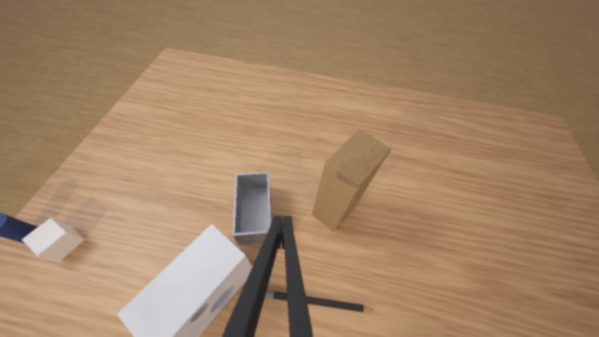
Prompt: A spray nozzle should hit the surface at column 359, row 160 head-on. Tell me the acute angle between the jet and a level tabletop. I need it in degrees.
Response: 90 deg

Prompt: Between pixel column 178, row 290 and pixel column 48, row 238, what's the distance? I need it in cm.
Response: 23 centimetres

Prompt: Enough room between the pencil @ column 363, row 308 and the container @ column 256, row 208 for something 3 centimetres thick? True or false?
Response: true

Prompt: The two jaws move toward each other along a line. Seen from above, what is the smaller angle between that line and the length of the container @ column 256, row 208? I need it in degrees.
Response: 84 deg

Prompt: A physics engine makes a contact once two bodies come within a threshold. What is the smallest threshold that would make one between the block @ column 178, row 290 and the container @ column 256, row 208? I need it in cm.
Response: 1 centimetre

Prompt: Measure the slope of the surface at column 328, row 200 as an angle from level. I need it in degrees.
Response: 90 deg

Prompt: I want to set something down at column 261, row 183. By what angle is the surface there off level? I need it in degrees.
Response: 89 deg

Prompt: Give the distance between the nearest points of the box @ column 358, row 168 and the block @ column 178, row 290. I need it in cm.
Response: 12 centimetres

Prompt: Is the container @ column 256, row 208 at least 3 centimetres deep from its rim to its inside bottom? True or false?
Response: true

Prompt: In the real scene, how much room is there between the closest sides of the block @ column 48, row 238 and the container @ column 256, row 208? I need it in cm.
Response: 22 centimetres

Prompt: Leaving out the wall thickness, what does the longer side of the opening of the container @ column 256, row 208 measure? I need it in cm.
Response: 9 centimetres

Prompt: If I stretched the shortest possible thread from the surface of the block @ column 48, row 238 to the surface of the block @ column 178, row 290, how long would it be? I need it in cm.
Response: 17 centimetres

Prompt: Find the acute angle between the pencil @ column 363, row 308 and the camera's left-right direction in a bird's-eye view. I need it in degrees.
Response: 7 deg

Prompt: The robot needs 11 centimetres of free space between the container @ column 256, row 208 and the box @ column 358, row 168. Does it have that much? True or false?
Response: false

